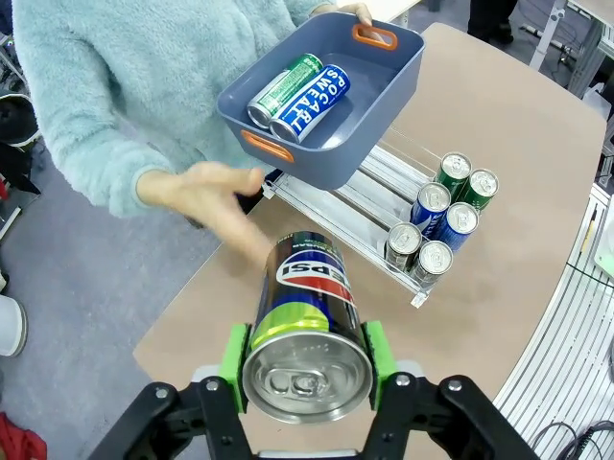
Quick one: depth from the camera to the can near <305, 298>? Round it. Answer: That's 13 cm.
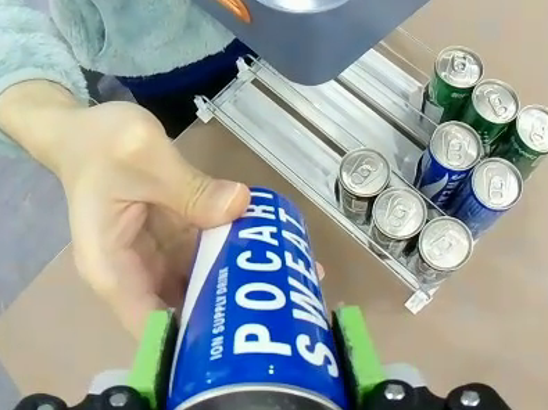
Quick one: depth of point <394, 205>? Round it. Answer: That's 47 cm.
